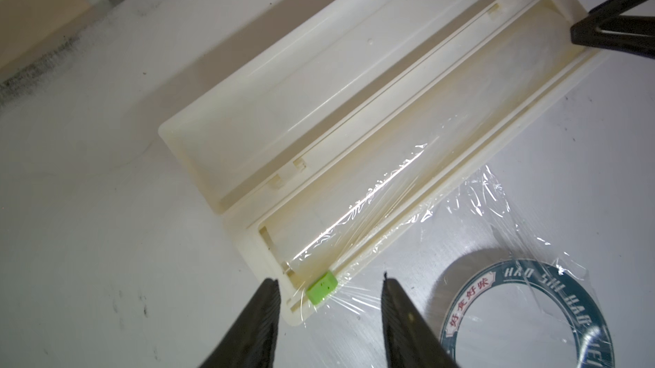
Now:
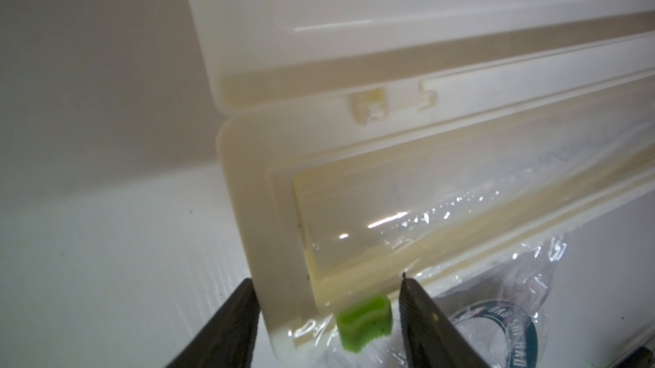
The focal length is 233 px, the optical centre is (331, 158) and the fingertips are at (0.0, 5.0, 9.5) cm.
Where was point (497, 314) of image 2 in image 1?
[518, 275]
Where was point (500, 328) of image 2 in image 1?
[533, 288]
